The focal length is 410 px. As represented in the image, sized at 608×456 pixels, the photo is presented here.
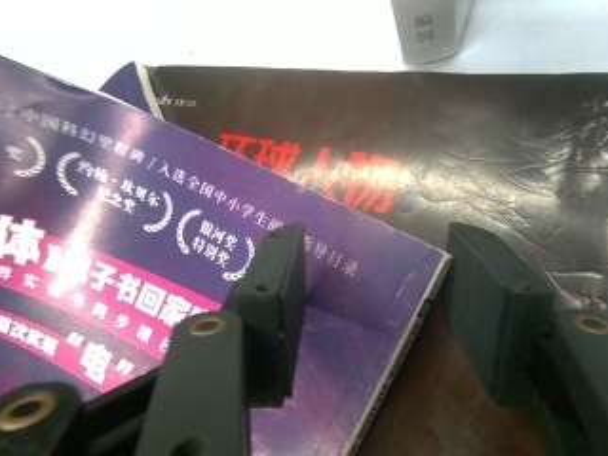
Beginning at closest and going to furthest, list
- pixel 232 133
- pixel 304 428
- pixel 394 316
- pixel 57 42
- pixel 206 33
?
pixel 394 316 → pixel 304 428 → pixel 232 133 → pixel 206 33 → pixel 57 42

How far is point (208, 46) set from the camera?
19.5 cm

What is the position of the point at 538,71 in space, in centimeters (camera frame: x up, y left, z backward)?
(4.5, -6.8, -11.3)

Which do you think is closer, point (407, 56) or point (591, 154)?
point (591, 154)

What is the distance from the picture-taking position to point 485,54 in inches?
4.84

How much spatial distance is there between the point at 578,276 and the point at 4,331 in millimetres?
164

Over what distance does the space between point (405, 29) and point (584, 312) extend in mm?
91

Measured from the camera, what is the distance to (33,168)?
0.147 meters

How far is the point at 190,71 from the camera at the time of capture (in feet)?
0.617

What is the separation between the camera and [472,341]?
0.252 feet

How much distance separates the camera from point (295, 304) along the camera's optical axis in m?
0.079

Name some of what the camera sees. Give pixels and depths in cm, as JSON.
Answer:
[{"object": "purple cover", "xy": [109, 236], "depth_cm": 13.9}, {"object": "black magazine", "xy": [508, 162], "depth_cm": 10.8}]

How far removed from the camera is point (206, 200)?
11.4 cm

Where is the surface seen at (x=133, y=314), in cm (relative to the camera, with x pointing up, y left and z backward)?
(-2.6, 5.0, -12.7)

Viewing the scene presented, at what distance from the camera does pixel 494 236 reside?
0.269 feet

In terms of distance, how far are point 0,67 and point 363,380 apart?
0.511 feet

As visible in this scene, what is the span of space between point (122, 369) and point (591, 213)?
0.129 metres

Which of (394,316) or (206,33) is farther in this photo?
(206,33)
